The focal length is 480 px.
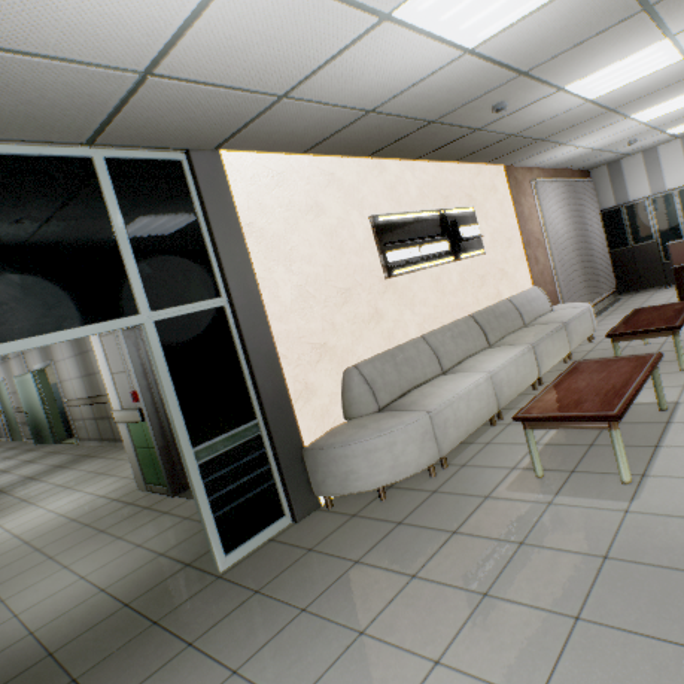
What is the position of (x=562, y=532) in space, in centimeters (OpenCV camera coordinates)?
(140, 120, 296)

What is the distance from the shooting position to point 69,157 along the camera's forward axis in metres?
3.43

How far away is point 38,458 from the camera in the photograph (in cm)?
1202

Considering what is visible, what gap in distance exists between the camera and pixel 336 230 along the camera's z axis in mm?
5062

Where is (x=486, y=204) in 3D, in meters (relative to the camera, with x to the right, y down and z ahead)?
(2.36, -2.24, 7.53)

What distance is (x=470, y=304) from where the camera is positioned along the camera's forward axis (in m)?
6.77

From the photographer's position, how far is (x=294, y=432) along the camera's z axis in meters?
4.34

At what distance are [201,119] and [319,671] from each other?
11.6 ft

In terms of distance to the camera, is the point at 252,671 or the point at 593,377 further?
the point at 593,377

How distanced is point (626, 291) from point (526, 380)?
25.0 ft

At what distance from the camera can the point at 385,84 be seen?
11.8ft

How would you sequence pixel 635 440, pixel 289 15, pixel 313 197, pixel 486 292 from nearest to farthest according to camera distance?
pixel 289 15 < pixel 635 440 < pixel 313 197 < pixel 486 292

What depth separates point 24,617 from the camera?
13.3 feet

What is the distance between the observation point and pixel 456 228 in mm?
6534

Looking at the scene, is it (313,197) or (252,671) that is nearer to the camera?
(252,671)

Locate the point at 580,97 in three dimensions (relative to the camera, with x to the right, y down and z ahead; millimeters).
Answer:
(2774, -2843, 5257)

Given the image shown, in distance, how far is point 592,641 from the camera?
83.9 inches

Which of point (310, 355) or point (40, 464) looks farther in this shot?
point (40, 464)

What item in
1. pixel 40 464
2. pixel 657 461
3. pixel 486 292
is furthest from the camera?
pixel 40 464

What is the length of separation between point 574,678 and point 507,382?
3621mm

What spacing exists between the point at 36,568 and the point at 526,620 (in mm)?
4806

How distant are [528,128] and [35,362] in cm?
1320

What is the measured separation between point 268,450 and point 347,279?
6.43 ft
